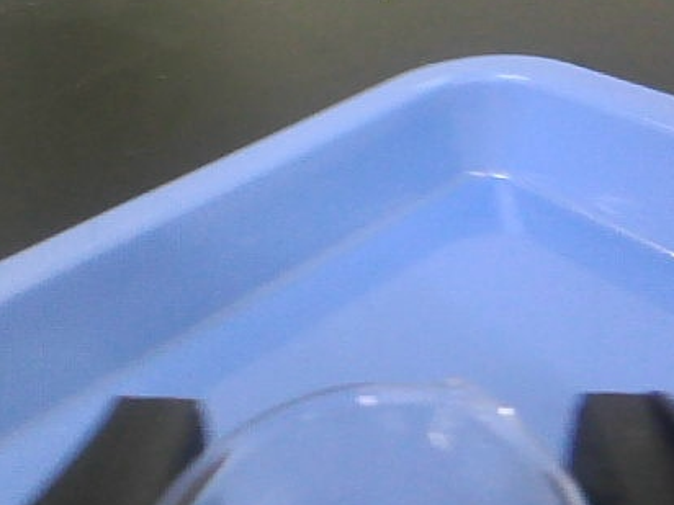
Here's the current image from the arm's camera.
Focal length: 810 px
depth from camera for the point at 162,389
Use centimetres. -> The camera is 19.0 centimeters from the point at 162,389.
Estimate the distance from the camera to the point at 390,129. Use centimetres. -> It's roughly 21.5 centimeters from the lens.
what depth is the point at 565,113 at
Use centimetres. -> I'd estimate 20.0 centimeters.
The point at 220,399 vs the point at 152,100, which is nearer the lens? -> The point at 220,399, by the look of it.
What's the range from the camera to the point at 71,277, in centimetres? -> The depth is 17.9 centimeters.
